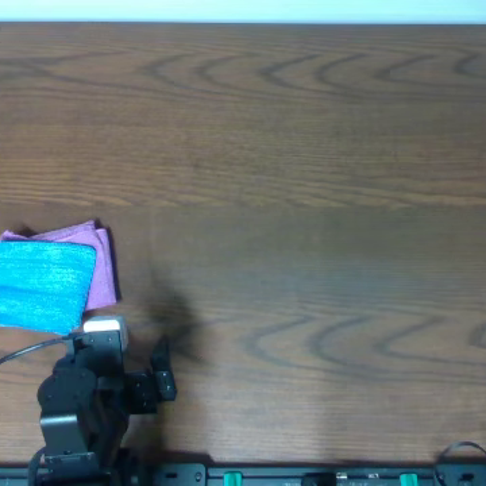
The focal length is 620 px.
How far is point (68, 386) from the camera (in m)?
0.609
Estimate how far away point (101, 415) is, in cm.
62.4
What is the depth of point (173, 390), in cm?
75.3
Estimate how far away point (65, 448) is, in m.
0.596
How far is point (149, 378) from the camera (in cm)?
71.6
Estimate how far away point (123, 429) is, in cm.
68.7
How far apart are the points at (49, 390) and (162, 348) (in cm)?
17.0
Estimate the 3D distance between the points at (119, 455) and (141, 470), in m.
0.035
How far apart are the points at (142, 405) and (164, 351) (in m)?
0.068
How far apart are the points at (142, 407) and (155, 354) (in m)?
0.066
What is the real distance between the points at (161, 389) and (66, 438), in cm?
17.3
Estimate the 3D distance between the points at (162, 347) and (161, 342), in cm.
2.1
